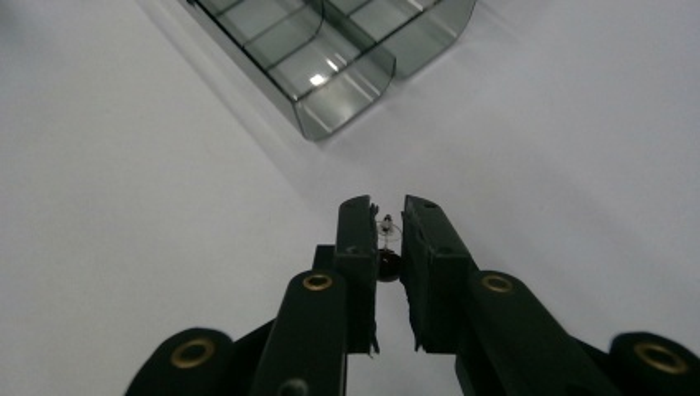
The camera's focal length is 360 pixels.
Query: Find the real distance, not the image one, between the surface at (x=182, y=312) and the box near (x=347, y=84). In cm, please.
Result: It comes to 13.4cm.
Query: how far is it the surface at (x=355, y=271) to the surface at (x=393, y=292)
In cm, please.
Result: Around 10.0cm, point to point.
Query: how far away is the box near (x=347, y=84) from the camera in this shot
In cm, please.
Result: Maybe 17.1cm.
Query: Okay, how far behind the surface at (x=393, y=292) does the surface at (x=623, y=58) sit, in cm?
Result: The surface at (x=623, y=58) is farther by 3.8cm.
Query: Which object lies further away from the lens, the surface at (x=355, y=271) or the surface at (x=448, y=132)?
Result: The surface at (x=448, y=132) is further.
